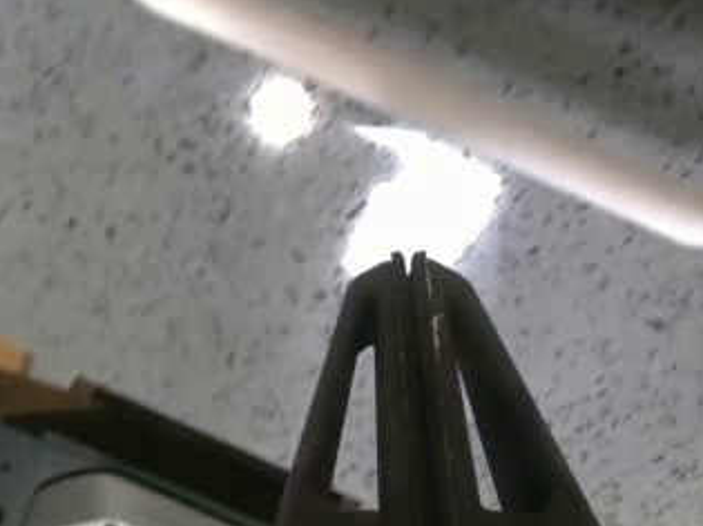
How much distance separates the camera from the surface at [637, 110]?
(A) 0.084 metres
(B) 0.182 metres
(B) 0.182 metres
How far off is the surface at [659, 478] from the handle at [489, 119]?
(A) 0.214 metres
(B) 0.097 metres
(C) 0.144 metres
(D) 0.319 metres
(C) 0.144 metres
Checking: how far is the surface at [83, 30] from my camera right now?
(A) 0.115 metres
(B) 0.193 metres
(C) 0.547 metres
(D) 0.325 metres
(B) 0.193 metres
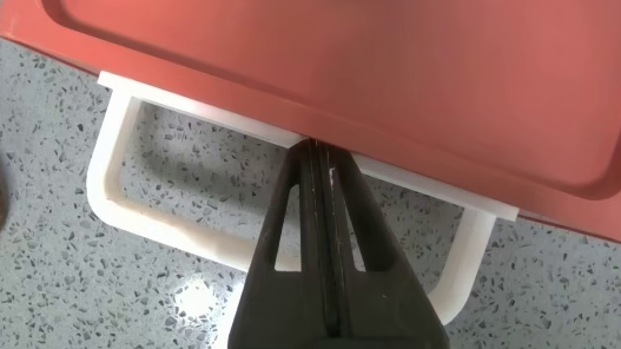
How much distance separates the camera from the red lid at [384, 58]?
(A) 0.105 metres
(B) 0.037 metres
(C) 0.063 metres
(A) 0.105 metres
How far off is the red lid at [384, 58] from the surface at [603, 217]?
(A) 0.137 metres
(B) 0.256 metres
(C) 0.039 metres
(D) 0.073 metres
(D) 0.073 metres
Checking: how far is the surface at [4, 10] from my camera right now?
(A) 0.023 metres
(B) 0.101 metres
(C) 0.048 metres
(B) 0.101 metres
